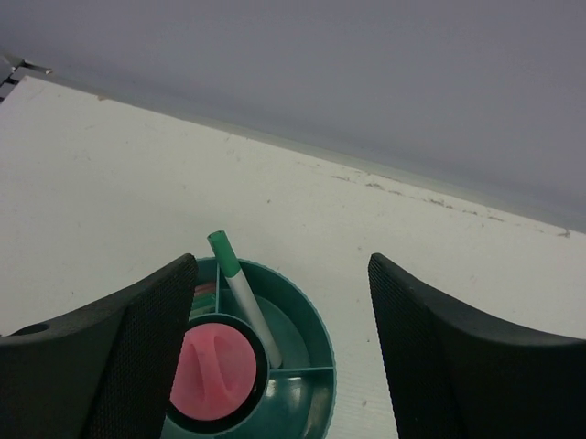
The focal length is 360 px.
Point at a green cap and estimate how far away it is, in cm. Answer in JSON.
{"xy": [218, 241], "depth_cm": 22.9}
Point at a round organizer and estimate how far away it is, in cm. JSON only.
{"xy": [289, 401], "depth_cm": 26.8}
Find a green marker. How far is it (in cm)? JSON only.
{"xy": [226, 260], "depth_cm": 23.2}
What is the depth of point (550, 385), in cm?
5.0
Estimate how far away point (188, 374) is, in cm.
15.2
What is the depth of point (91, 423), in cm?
7.3
